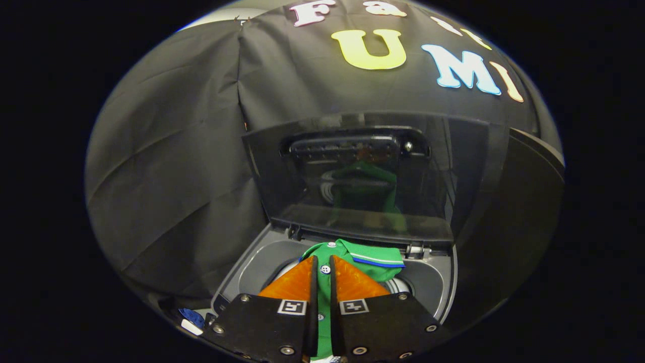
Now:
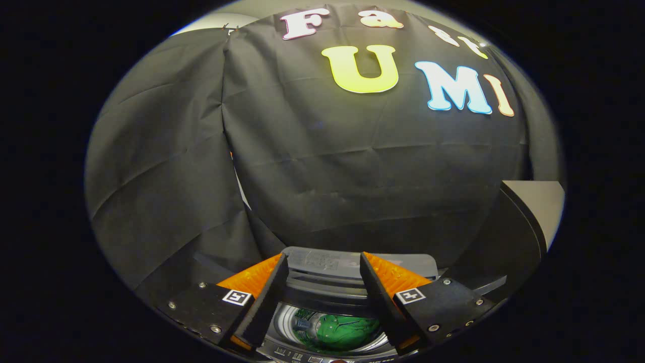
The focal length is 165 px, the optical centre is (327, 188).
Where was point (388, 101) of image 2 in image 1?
[397, 77]
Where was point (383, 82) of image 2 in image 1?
[392, 60]
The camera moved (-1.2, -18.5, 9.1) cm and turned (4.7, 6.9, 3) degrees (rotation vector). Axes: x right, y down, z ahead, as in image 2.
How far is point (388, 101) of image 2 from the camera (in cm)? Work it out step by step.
In image 1: (397, 77)
Lens distortion: too large to triangulate
Depth by eye ~ 45.9 cm
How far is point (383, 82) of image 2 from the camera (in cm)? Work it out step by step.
In image 1: (392, 60)
Lens distortion: too large to triangulate
Depth by eye ~ 43.2 cm
